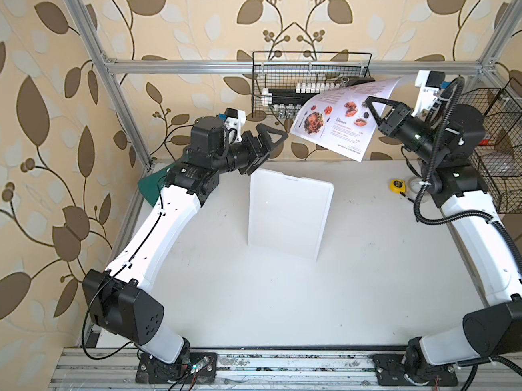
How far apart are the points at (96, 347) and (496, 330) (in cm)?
90.8
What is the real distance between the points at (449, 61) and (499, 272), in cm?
76.3
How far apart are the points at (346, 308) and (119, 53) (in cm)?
104.5
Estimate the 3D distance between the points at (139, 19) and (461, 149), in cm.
89.5
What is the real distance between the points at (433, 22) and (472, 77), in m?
0.240
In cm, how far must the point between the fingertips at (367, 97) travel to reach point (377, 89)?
2.7
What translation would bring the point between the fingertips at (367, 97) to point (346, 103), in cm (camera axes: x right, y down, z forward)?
-3.6, 0.4, 3.5
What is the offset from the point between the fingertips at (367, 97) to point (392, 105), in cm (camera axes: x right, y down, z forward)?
3.8, 3.0, -4.1
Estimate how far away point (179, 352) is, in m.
0.652
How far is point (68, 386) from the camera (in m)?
0.734
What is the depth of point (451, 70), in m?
0.925
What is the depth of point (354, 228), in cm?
107.9
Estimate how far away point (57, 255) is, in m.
0.761
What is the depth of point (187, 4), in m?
0.815
